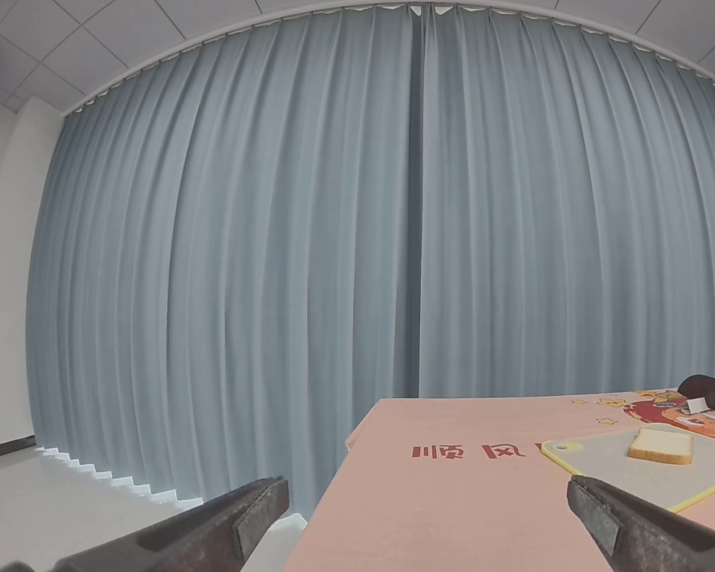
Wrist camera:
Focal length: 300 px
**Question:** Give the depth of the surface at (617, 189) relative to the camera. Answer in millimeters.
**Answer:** 1068 millimeters

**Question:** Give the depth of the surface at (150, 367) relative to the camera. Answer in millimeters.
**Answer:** 1373 millimeters

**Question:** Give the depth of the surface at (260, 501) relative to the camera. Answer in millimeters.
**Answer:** 81 millimeters

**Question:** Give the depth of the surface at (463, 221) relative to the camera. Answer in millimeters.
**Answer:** 1180 millimeters

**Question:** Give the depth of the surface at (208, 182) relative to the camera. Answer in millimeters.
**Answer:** 1452 millimeters

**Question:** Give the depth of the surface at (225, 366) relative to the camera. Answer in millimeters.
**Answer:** 1285 millimeters

